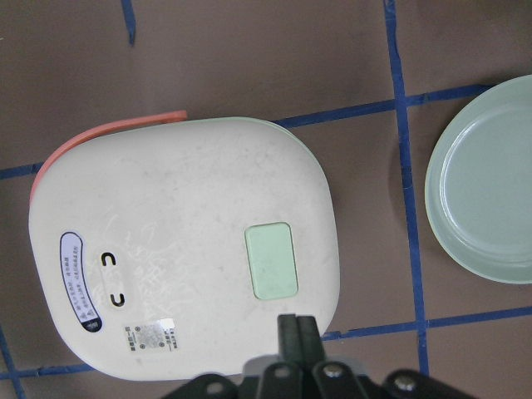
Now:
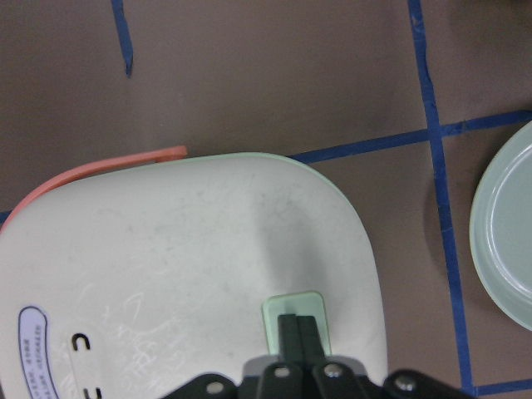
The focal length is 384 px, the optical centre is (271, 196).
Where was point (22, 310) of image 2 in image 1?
[62, 235]
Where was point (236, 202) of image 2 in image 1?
[226, 154]
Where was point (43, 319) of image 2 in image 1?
[79, 242]
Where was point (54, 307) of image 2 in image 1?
[87, 233]
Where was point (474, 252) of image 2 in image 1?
[428, 206]
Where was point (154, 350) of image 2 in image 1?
[164, 265]
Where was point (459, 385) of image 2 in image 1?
[413, 318]
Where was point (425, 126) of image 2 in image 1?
[392, 97]
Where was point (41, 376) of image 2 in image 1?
[77, 285]
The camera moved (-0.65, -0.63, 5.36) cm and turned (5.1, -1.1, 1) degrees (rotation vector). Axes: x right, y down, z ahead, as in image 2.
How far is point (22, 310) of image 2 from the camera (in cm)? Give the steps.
Same point in image 1: (62, 235)
Lens distortion: small
With the camera's turn undone = (62, 235) rotated by (-5.1, 1.1, -1) degrees = (70, 273)
Disparity in x = 70 - 22 = 48 px
Pixels from centre = 70 - 271 = -201 px
Depth = (focal length * move right - pixels from centre * move ahead) / disparity = (384 * (-0.65) - (-201) * 5.36) / 48 = (-249.6 - (-1077.36)) / 48 = 827.76 / 48 = 17.2 cm
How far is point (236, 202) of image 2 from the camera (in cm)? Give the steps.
Same point in image 1: (226, 154)
Lens distortion: small
With the camera's turn undone = (226, 154) rotated by (-5.1, 1.1, -1) degrees = (233, 189)
Disparity in y = 189 - 202 = -13 px
Pixels from centre = 189 - 196 = -7 px
Depth = (focal length * move down - pixels from centre * move ahead) / disparity = (384 * (-0.63) - (-7) * 5.36) / (-13) = (-241.92 - (-37.52)) / (-13) = -204.4 / (-13) = 15.7 cm
